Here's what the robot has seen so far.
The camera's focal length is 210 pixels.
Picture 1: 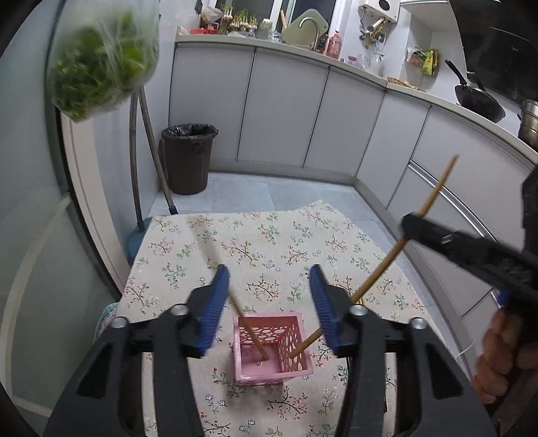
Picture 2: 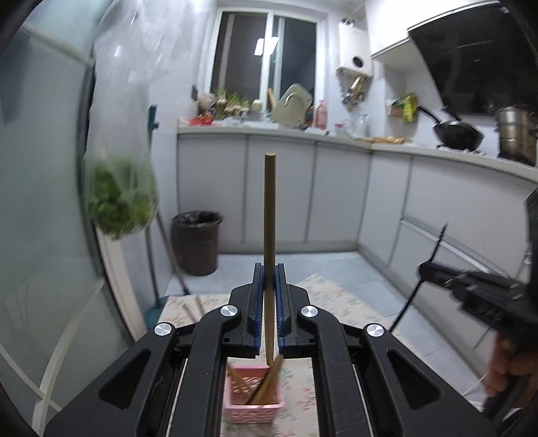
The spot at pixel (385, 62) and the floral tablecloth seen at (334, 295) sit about 1865 mm from each other.
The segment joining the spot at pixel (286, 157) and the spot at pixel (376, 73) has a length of 1297 mm.
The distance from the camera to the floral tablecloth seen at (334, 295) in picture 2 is 566 mm.
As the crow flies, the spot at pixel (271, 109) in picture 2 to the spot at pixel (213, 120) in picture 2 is 517 mm.
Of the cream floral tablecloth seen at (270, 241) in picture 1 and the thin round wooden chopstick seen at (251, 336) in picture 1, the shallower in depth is the thin round wooden chopstick.
